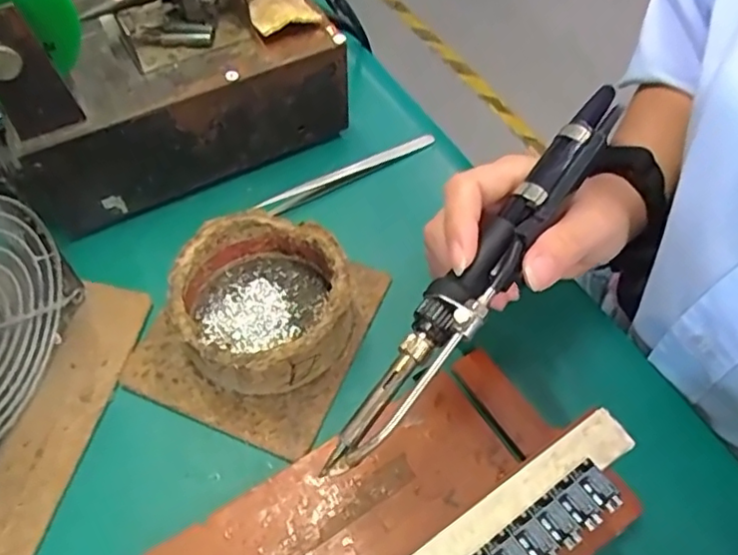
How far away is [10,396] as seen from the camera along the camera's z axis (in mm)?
271

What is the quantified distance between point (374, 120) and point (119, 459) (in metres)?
0.250

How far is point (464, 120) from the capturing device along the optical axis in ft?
5.935

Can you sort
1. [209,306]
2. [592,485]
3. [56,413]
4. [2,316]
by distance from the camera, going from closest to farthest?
[592,485]
[2,316]
[56,413]
[209,306]

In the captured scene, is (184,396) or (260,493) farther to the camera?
(184,396)

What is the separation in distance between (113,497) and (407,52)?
1723 millimetres

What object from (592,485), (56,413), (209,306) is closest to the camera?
(592,485)

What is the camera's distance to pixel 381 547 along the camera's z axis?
24.9cm

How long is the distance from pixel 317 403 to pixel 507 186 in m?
0.134

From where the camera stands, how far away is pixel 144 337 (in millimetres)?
306

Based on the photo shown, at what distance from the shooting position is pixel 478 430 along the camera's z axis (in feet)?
0.909

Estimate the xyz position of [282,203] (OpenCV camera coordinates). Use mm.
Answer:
(-50, -43, 352)

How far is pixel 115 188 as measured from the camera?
1.073 feet

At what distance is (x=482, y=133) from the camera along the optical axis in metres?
1.805

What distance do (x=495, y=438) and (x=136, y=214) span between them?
23.3 cm

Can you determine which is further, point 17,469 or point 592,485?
point 17,469

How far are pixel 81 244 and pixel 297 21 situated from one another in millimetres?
173

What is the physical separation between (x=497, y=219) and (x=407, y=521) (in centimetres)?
13.4

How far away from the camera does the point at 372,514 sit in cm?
25.6

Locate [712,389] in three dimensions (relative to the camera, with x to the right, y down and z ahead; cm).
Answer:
(15.4, 5.0, 27.1)

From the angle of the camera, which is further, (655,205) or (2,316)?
(655,205)

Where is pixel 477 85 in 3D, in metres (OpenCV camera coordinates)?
(0.268, -0.476, 1.502)

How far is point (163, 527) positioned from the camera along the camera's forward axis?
25.5cm
